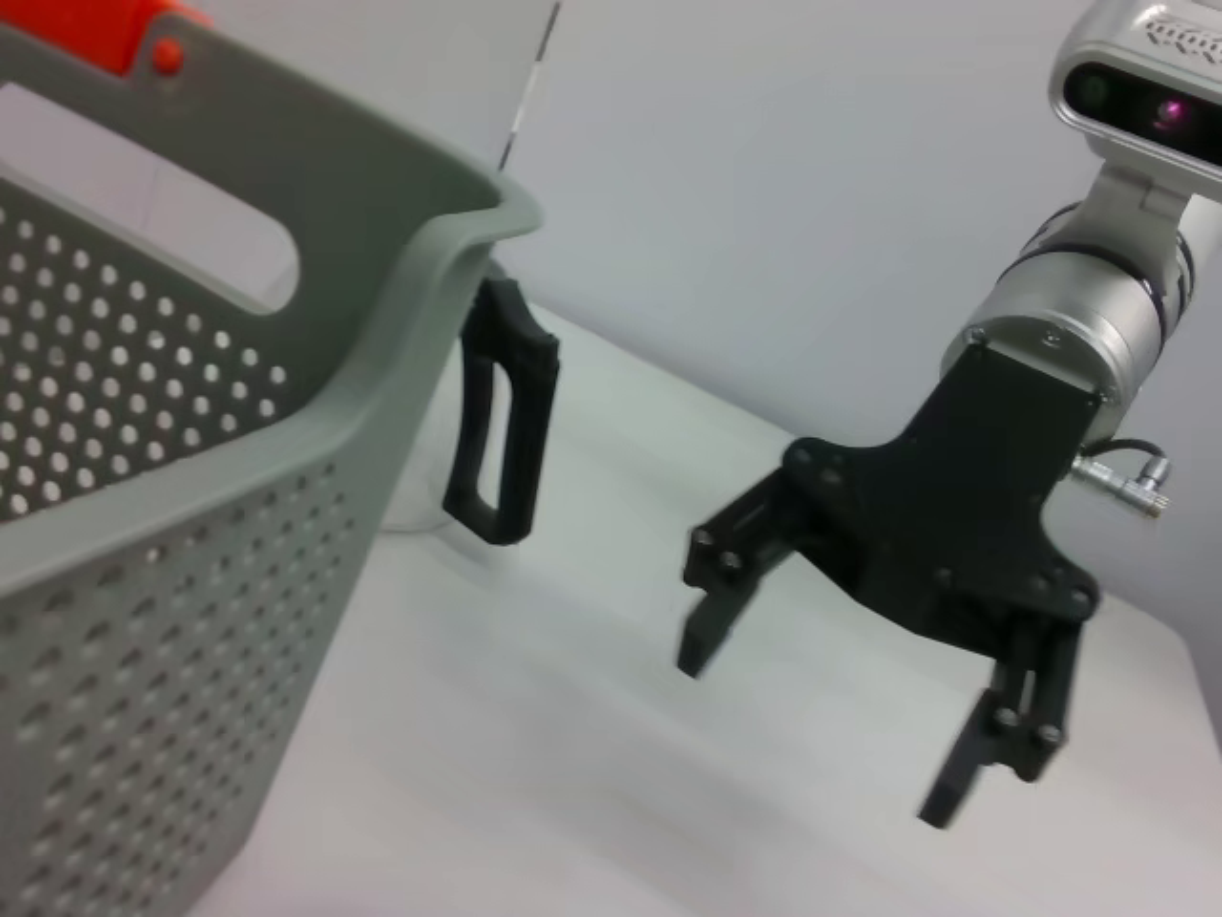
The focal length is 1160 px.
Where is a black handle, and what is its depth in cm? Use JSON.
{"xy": [503, 333], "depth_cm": 46.0}
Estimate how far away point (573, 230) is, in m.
0.88
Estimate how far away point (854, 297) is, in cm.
83.5
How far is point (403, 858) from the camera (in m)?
0.34
